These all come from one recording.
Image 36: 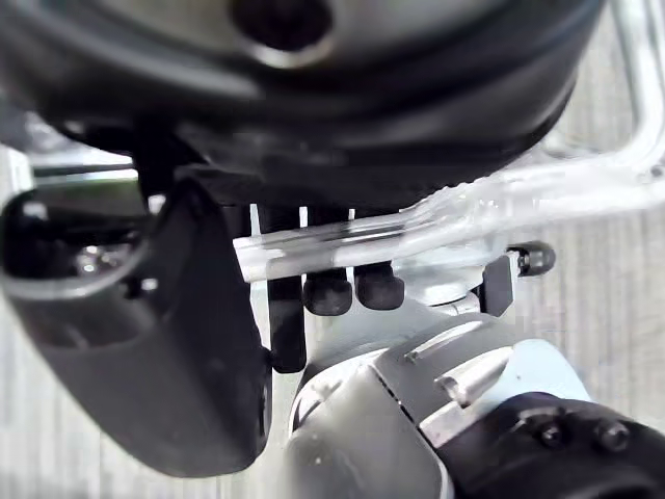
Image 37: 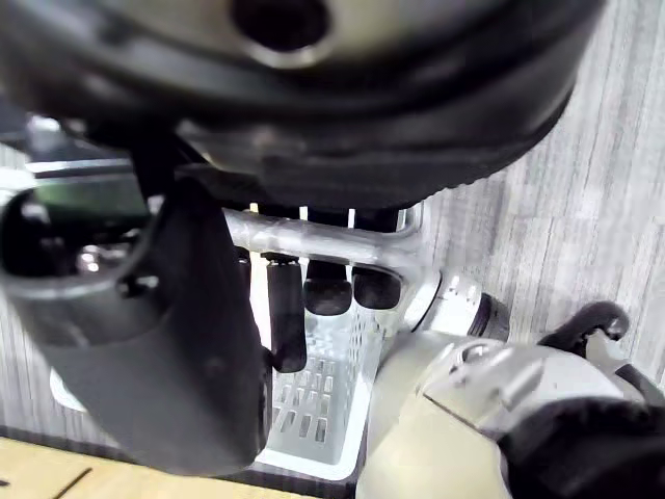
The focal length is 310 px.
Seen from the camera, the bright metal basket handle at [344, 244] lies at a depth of 97 mm.
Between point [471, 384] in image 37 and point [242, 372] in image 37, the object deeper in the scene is point [471, 384] in image 37.
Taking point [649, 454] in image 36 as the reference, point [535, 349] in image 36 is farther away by 37 mm.
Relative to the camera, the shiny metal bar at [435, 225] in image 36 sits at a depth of 103 mm.
